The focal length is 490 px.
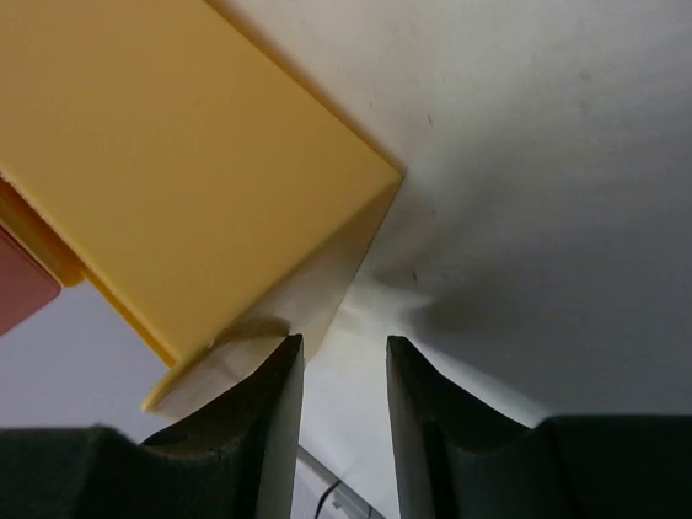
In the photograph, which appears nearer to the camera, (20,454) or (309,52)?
(20,454)

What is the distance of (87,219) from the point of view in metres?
0.088

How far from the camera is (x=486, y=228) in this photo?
9.8 cm

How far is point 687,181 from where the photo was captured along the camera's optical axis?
6.3 centimetres

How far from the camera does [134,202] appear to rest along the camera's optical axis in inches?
3.57

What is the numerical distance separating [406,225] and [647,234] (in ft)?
0.187

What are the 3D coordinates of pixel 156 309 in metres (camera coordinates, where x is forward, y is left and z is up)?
(0.084, 0.033, -0.009)

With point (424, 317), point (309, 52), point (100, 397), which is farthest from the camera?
point (100, 397)

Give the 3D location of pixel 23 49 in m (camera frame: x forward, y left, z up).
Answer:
(0.099, 0.066, 0.043)

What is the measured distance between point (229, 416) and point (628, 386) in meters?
0.077

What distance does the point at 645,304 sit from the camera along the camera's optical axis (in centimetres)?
7.9

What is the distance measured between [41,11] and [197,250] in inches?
2.53

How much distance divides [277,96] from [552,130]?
5.9 centimetres

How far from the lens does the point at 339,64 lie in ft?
0.334

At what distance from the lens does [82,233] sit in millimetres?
87

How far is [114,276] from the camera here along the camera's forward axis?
0.086m

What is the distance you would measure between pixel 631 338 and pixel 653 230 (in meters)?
0.025

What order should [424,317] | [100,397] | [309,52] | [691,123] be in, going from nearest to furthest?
[691,123] < [309,52] < [424,317] < [100,397]

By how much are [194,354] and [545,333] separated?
0.237 feet

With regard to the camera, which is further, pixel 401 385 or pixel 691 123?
pixel 401 385

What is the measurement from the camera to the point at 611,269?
0.263 ft

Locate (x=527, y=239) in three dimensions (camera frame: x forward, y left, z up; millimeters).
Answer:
(91, -34, 4)

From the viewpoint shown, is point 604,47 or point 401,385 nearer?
point 604,47
